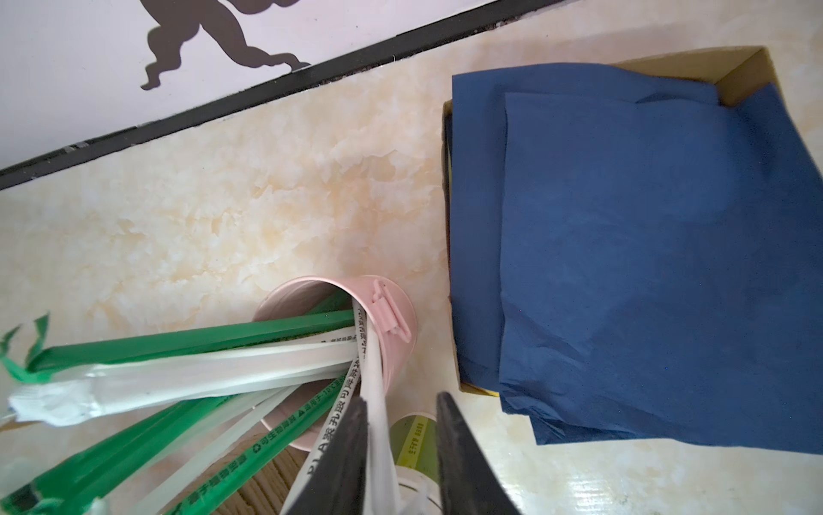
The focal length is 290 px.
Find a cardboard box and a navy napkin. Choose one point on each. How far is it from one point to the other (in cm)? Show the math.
Cardboard box: pixel (740, 67), depth ≈ 19.6 cm
Navy napkin: pixel (646, 245), depth ≈ 18.8 cm
Difference across the image ≈ 13.3 cm
Depth difference = 19.6 − 18.8 = 0.8 cm
Straight-line distance = √(difference across the image² + depth difference²) = √(13.3² + 0.8²) = 13.3 cm
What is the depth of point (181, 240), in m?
0.342
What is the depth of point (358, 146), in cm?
30.3
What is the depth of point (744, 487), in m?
0.213
